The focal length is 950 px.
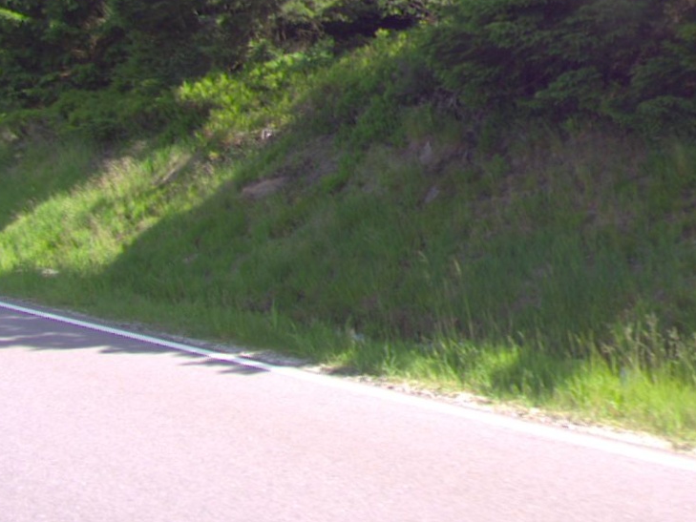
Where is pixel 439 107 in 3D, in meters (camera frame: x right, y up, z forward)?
(1.29, 2.10, 13.40)

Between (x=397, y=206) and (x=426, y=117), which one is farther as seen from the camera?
(x=426, y=117)

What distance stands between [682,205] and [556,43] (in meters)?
2.15

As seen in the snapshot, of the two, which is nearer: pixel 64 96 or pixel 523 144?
pixel 523 144

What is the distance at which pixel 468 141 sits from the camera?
1257 centimetres

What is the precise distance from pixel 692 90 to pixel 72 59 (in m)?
24.5

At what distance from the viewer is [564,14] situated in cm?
981

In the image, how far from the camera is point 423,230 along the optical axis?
11.4 m

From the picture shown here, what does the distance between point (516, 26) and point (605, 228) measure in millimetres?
2223

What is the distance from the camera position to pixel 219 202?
15.7m

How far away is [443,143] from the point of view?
12827 mm

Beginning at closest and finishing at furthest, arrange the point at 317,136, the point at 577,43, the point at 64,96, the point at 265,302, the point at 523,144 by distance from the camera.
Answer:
1. the point at 577,43
2. the point at 523,144
3. the point at 265,302
4. the point at 317,136
5. the point at 64,96

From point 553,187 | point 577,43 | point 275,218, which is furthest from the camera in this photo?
point 275,218

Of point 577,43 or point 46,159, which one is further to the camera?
point 46,159

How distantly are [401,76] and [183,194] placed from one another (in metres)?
4.90

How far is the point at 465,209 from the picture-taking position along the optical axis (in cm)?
1130

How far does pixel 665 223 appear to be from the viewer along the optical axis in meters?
9.03

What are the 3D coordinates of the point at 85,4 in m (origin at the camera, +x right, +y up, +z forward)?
(-7.89, 7.71, 30.86)

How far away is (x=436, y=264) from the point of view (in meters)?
10.7

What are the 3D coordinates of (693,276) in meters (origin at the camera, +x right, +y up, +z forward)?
(3.06, -0.16, 8.15)

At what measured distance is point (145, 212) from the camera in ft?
59.4

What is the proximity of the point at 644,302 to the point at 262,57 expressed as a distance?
13317 millimetres

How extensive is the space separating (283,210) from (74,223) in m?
6.20
